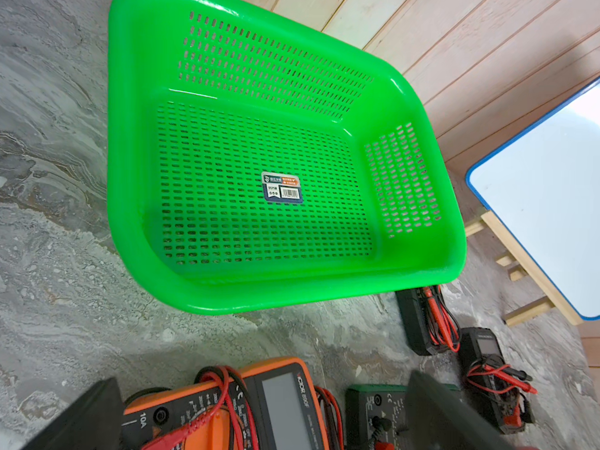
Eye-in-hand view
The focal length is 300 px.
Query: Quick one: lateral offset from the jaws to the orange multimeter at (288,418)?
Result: 20 mm to the right
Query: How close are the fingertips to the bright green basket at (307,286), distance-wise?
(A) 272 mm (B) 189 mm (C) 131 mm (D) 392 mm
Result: C
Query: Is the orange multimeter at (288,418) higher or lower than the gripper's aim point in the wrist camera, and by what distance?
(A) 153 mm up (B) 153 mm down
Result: B
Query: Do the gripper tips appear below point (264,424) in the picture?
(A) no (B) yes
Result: A
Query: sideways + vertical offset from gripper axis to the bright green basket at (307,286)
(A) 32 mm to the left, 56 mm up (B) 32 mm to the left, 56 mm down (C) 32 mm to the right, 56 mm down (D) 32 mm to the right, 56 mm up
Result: C
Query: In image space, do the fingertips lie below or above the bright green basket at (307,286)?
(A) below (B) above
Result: A
